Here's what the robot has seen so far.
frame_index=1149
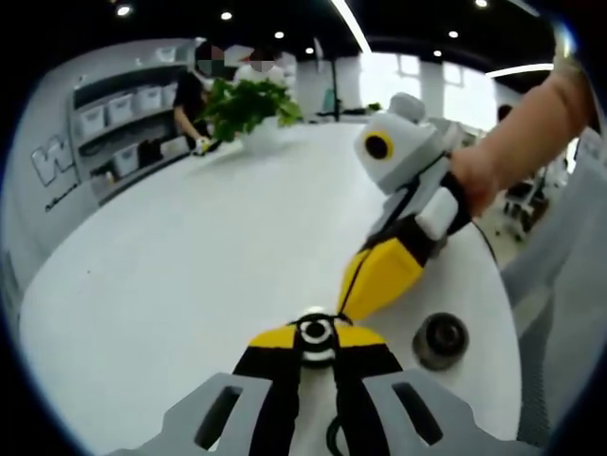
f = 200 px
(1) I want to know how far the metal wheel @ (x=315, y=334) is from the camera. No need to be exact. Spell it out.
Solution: twelve centimetres
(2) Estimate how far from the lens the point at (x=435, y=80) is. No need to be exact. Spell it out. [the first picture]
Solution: two hundred ninety-eight centimetres
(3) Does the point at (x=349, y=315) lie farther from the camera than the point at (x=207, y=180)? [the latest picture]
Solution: no
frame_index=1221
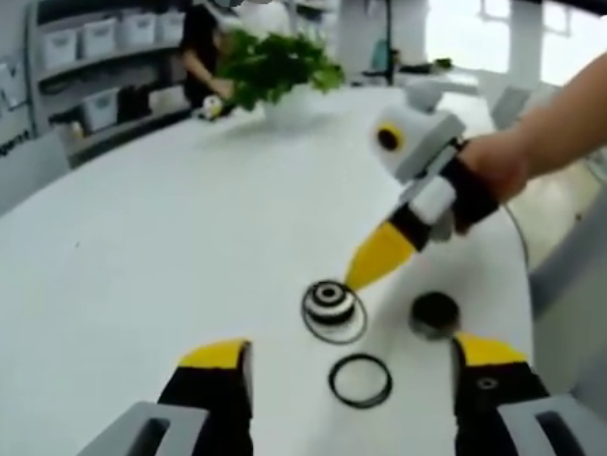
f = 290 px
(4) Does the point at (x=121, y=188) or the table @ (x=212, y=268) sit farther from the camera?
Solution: the point at (x=121, y=188)
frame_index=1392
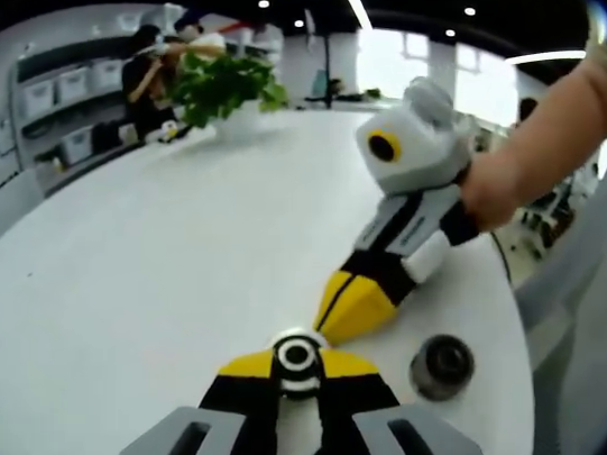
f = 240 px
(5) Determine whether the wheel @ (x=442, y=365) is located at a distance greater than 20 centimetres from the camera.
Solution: no
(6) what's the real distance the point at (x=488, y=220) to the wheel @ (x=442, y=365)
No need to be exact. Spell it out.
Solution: twelve centimetres
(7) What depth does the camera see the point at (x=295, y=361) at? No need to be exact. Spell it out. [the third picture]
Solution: eleven centimetres
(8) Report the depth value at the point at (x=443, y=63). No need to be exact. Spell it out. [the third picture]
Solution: three hundred twenty-nine centimetres
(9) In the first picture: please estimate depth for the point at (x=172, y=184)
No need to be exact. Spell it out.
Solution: fifty-one centimetres
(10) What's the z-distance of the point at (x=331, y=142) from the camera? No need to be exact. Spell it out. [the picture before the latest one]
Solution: sixty-six centimetres
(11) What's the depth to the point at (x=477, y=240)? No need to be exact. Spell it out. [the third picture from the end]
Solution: twenty centimetres
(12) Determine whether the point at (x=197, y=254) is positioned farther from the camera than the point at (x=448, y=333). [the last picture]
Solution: yes
